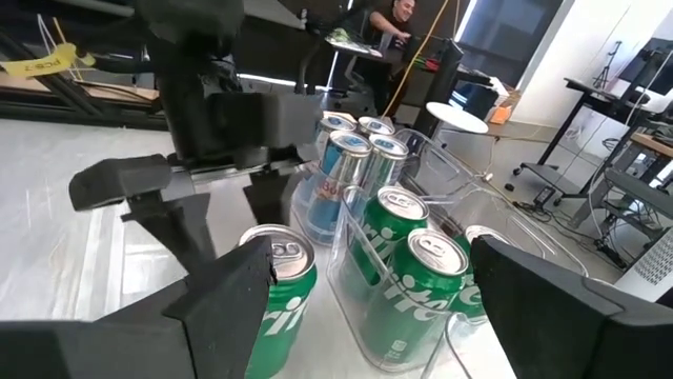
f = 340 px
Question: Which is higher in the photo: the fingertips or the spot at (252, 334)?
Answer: the fingertips

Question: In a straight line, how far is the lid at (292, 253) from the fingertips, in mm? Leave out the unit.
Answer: 149

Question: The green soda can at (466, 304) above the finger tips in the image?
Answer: no

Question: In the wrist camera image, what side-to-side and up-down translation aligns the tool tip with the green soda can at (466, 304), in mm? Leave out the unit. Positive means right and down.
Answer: 102, 148

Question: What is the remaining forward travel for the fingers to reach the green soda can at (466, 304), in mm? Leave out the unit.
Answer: 156

